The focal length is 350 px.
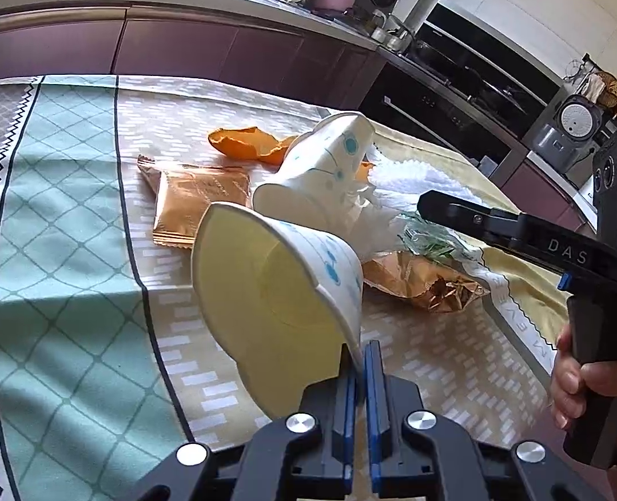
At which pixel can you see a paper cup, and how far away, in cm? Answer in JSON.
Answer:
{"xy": [274, 295], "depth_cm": 14.3}

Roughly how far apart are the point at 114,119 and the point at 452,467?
1.049 ft

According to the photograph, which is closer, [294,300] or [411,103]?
[294,300]

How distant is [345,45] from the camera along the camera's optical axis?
1.30 metres

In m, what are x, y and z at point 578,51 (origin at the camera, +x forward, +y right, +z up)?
(1.393, 1.554, 1.241)

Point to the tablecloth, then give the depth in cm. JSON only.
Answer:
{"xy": [56, 260], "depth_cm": 14.9}

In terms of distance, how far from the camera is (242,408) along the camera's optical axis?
0.466 feet

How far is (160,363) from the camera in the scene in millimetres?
141

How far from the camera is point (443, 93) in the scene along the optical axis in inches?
58.72

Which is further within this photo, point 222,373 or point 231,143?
point 231,143

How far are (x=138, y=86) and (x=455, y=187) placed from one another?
32.3 cm

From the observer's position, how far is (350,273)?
0.13 metres

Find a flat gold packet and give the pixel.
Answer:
[199, 203]

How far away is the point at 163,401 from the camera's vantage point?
5.07 inches

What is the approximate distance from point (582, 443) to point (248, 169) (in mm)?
316

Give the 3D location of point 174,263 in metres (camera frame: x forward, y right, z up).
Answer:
(0.184, -0.074, -0.007)

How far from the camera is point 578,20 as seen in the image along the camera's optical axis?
1.31m

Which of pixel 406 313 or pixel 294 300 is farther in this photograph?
pixel 406 313

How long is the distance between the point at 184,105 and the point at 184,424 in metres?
0.30

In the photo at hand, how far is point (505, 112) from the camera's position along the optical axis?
1526 mm
